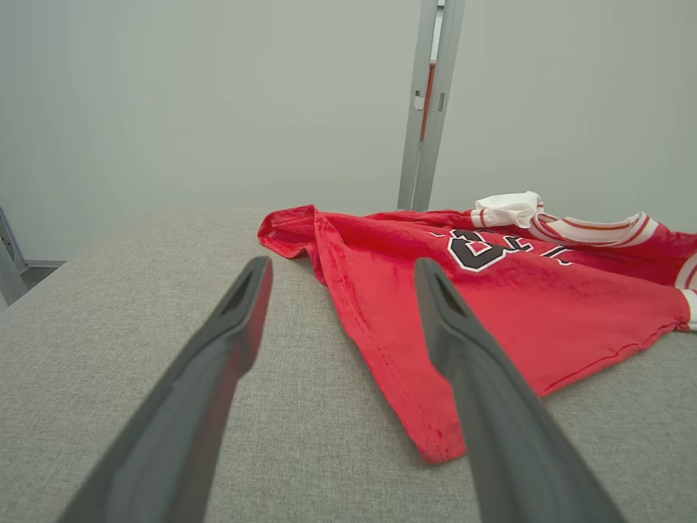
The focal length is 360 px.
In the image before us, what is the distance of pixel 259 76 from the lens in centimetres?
70.4

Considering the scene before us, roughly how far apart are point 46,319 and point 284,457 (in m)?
0.25

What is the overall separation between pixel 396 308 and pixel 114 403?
21.4cm

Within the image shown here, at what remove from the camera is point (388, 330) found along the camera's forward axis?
26.9 cm

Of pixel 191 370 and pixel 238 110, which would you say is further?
pixel 238 110

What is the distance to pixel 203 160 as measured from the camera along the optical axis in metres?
0.79

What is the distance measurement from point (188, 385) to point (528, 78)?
85.5 centimetres

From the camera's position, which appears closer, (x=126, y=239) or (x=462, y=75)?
(x=126, y=239)

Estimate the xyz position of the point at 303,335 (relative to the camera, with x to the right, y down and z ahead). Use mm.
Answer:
(-36, 58, 279)

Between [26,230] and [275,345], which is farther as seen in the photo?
[26,230]

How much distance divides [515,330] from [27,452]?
34.1 cm

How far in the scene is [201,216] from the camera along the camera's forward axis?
477 millimetres

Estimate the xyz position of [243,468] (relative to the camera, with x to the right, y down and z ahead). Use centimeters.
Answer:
(-5.9, 11.8, 19.9)

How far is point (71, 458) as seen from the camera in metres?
0.20

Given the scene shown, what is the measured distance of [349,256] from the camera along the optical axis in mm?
338

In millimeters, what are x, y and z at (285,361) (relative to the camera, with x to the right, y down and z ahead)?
(-46, 73, 258)

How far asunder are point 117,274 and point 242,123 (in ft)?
1.68

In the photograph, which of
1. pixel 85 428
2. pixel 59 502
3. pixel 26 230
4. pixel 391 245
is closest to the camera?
pixel 59 502

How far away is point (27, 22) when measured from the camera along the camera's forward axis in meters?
0.63

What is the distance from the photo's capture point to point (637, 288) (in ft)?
1.04

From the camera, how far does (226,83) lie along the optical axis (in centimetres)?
70.8

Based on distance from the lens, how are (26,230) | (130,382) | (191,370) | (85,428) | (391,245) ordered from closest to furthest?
(191,370) → (85,428) → (130,382) → (391,245) → (26,230)

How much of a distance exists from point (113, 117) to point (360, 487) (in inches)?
34.58
